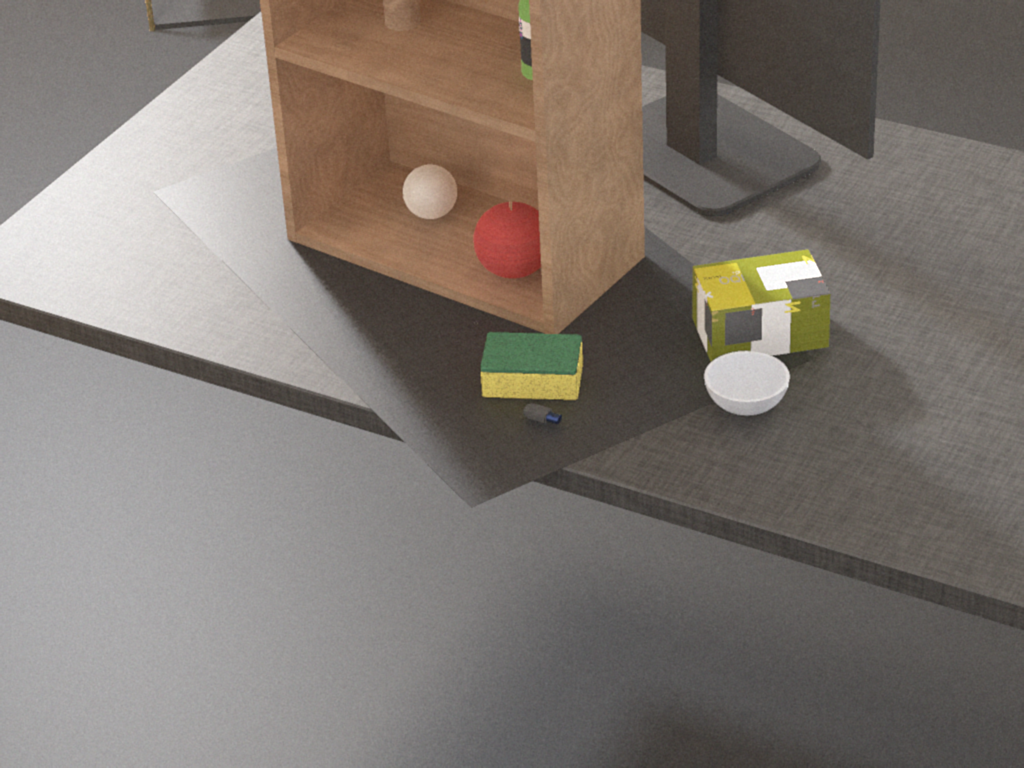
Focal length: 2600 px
Please report the distance between the lens and the ball near 430,191.
2.70 m
Please report the distance between the lens and the bowl near 746,382.
2.49 m
Please report the distance between the lens and the sponge near 532,366.
2.48 m
Please report the distance between the lens and pixel 238,618.
3.20 m
Please report the distance between the lens and the box near 761,305.
2.49 m
Please report the distance between the lens and pixel 779,372.
2.47 m
